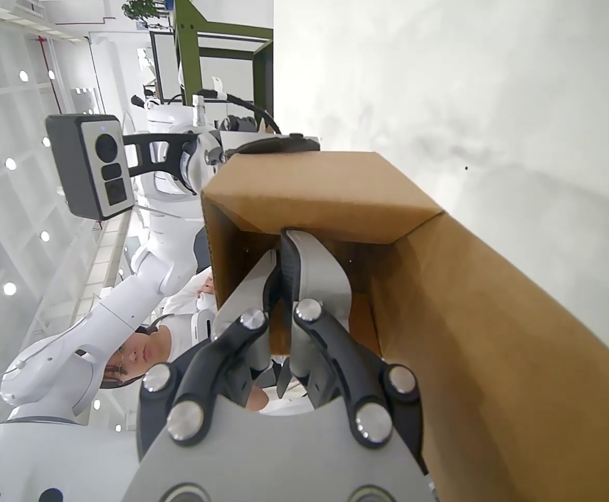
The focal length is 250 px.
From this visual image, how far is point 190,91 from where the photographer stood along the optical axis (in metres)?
0.668

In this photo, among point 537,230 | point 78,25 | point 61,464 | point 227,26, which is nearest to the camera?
point 537,230

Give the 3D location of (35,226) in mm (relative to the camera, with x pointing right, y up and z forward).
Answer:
(-4412, 399, 3636)

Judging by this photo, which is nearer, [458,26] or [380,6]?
[458,26]

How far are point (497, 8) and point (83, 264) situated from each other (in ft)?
21.126

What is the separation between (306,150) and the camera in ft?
0.532

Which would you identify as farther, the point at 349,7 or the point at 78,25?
the point at 78,25

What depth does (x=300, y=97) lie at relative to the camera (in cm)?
43.2

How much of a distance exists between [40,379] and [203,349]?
19.61 inches

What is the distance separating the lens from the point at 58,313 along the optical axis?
12.573 feet

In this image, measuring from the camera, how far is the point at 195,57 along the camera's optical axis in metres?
0.634

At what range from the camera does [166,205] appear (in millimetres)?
338

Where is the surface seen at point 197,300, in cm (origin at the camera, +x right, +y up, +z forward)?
(-38.7, -17.6, 88.3)

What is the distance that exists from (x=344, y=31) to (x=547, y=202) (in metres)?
0.308

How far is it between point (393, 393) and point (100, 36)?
22.073 ft

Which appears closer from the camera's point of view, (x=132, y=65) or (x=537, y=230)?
(x=537, y=230)

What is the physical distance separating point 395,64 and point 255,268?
27.5cm

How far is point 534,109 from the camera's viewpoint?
0.535ft

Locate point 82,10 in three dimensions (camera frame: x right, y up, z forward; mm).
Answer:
(-3785, 4109, 3504)

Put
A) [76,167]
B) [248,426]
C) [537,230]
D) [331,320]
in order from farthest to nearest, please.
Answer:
1. [537,230]
2. [76,167]
3. [331,320]
4. [248,426]

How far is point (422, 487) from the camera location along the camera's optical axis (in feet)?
0.154

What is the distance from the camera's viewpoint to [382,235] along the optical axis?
13.1 cm

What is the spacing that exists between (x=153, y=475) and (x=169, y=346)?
94.1cm
